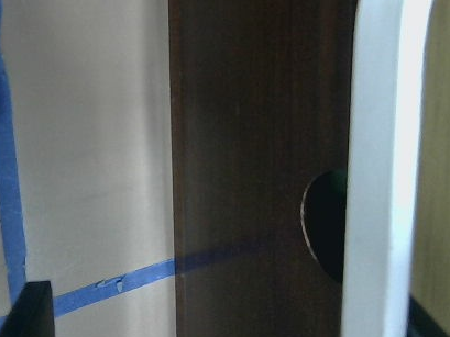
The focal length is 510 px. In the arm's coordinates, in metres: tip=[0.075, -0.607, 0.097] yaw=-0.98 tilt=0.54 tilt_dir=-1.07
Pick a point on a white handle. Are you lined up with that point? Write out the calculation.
White handle: pixel (381, 160)
Going straight down, the gripper lands at: (72, 191)
Offset right in the picture ~ 0.014 m
Offset up in the picture ~ 0.051 m
Picture right, in the arm's axes = (cos(yaw), sin(yaw)) = (cos(-0.98), sin(-0.98)) = (0.557, -0.830)
Picture up, in the arm's axes = (-sin(yaw), cos(yaw)) = (0.830, 0.557)
Move = offset right * picture right + offset up * picture up = 0.014 * (0.557, -0.830) + 0.051 * (0.830, 0.557) = (0.050, 0.017) m
Goal = tip + move = (0.075, -0.607) + (0.050, 0.017) = (0.125, -0.590) m
Length of the move = sqrt(0.050**2 + 0.017**2) = 0.053 m
Lined up (within 0.02 m)? 0.053 >= 0.02, so no
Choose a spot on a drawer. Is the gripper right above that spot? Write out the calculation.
Drawer: pixel (273, 62)
Going straight down, the gripper lands at: (72, 191)
Offset right in the picture ~ 0.045 m
Offset up in the picture ~ 0.070 m
Picture right, in the arm's axes = (cos(yaw), sin(yaw)) = (cos(-0.98), sin(-0.98)) = (0.557, -0.830)
Picture up, in the arm's axes = (-sin(yaw), cos(yaw)) = (0.830, 0.557)
Move = offset right * picture right + offset up * picture up = 0.045 * (0.557, -0.830) + 0.070 * (0.830, 0.557) = (0.083, 0.002) m
Goal = tip + move = (0.075, -0.607) + (0.083, 0.002) = (0.158, -0.605) m
Length of the move = sqrt(0.083**2 + 0.002**2) = 0.083 m
Lined up (within 0.02 m)? 0.083 >= 0.02, so no
